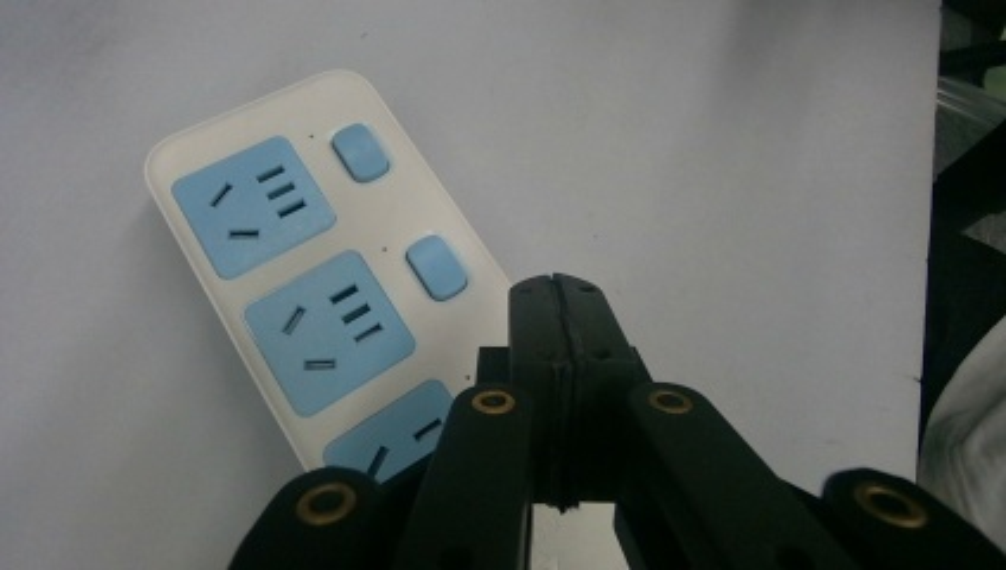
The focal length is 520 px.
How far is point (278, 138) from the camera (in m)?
0.151
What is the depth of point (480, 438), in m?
0.062
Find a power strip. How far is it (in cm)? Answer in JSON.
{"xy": [349, 276], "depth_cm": 14.0}
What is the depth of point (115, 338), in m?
0.155
